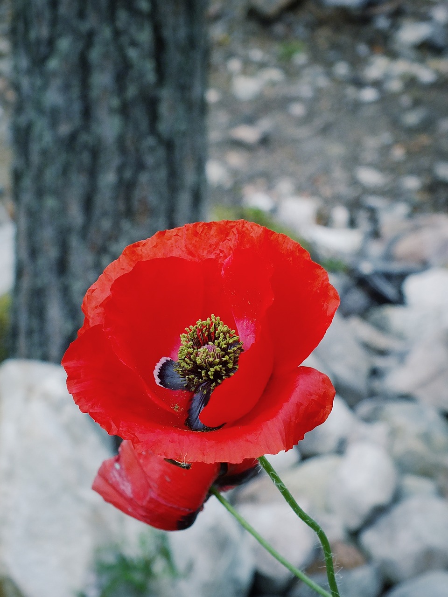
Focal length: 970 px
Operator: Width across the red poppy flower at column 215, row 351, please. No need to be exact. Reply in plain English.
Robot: 0.07 m wide.
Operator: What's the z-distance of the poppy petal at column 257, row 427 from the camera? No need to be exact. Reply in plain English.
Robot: 0.22 m from the camera.
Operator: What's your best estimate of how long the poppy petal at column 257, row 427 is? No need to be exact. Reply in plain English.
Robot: 0.05 m or so.
